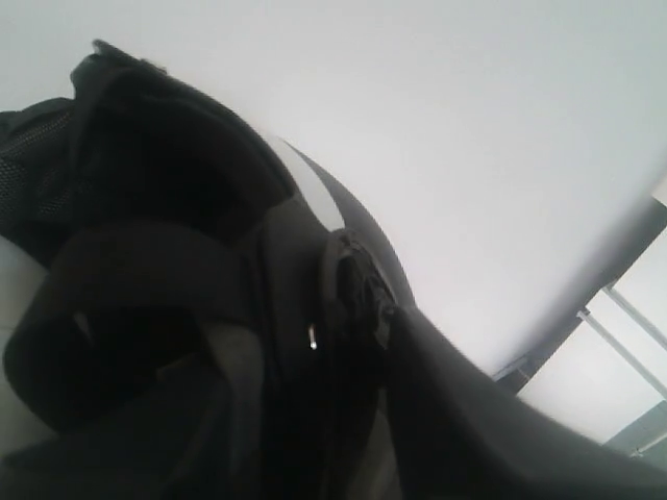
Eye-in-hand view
Prompt: Give me the range from the camera to pixel (235, 75).
A: 35.6 cm B: 21.8 cm C: 58.3 cm D: 95.4 cm
Response: C

Prompt: Now determine: pixel (169, 55) or pixel (663, 315), which is farther from the camera?
A: pixel (169, 55) B: pixel (663, 315)
Response: B

Prompt: Of pixel (625, 340) and pixel (49, 61), is the latter farther from the camera?
A: No B: Yes
Response: A

